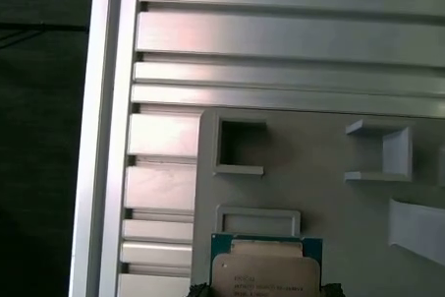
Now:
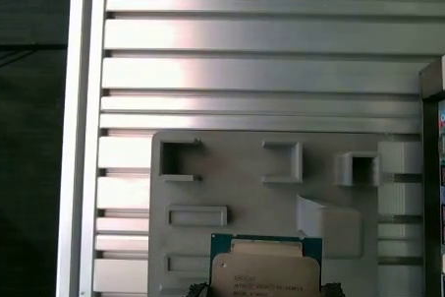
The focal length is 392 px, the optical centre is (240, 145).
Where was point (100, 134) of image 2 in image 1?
[131, 110]
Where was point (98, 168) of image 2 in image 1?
[128, 155]
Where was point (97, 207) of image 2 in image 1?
[125, 205]
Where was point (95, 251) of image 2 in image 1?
[120, 263]
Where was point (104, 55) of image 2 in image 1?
[140, 9]
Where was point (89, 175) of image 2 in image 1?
[115, 164]
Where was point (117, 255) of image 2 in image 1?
[149, 269]
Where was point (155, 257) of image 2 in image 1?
[200, 273]
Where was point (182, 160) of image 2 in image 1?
[239, 148]
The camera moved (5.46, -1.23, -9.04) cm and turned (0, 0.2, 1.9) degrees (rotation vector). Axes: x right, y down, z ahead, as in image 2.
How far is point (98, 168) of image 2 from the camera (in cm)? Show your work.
Match in image 1: (128, 155)
Lens distortion: small
Without the rotation = (128, 155) rotated by (0, -0.2, -1.9) degrees = (127, 159)
Disparity in x = 127 - 98 = 29 px
Pixels from centre = 127 - 240 = -113 px
Depth = (focal length * move right - pixels from centre * move ahead) / disparity = (392 * 5.46 - (-113) * (-9.04)) / 29 = (2140.32 - 1021.52) / 29 = 1118.8 / 29 = 38.6 cm
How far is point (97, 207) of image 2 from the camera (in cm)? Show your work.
Match in image 1: (125, 205)
Lens distortion: small
Without the rotation = (125, 205) rotated by (0, -0.2, -1.9) degrees = (126, 209)
Disparity in x = 126 - 97 = 29 px
Pixels from centre = 126 - 240 = -114 px
Depth = (focal length * move right - pixels from centre * move ahead) / disparity = (392 * 5.46 - (-114) * (-9.04)) / 29 = (2140.32 - 1030.56) / 29 = 1109.76 / 29 = 38.3 cm
